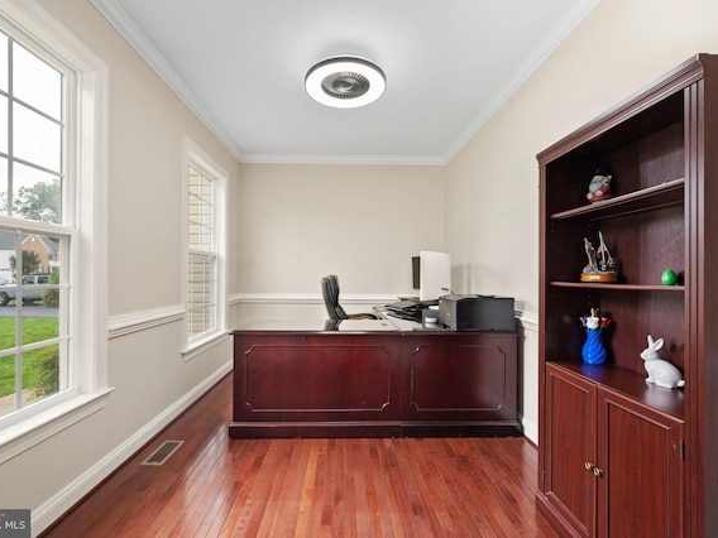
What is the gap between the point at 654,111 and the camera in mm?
1343

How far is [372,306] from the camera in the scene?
504 centimetres

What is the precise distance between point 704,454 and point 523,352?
5.90 ft

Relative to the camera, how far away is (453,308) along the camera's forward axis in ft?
9.30

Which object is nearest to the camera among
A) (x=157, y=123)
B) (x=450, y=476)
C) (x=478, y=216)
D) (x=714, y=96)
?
(x=714, y=96)

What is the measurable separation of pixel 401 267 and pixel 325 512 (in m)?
3.52

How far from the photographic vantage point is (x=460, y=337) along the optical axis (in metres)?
2.79

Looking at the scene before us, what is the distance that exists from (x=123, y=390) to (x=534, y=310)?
2.83 m

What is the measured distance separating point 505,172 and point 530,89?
2.14ft

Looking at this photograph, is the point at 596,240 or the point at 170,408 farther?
the point at 170,408

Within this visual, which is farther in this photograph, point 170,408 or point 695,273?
point 170,408

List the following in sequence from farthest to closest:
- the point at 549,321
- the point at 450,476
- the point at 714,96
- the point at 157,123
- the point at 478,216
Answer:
the point at 478,216, the point at 157,123, the point at 450,476, the point at 549,321, the point at 714,96

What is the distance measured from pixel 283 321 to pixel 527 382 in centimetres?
206

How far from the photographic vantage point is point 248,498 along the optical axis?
6.34ft

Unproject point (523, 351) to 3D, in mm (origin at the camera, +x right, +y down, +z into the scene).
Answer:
(1269, 640, 2832)

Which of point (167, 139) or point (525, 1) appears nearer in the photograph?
point (525, 1)

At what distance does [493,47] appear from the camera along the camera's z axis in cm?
252

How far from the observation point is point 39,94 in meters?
1.76

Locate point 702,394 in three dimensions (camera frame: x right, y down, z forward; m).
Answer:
(0.98, 0.36, 1.07)

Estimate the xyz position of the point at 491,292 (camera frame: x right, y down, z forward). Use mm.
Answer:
(1245, 222, 3465)

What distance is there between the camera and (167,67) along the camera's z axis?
2694 millimetres

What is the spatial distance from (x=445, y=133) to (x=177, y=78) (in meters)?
2.74

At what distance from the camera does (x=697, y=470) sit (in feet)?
3.53
